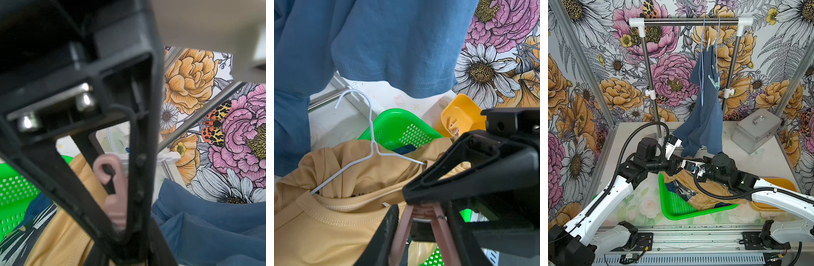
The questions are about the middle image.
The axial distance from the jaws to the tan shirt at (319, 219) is 5 centimetres.
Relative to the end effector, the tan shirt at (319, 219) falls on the left.
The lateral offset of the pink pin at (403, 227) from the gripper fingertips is 1 centimetre left.
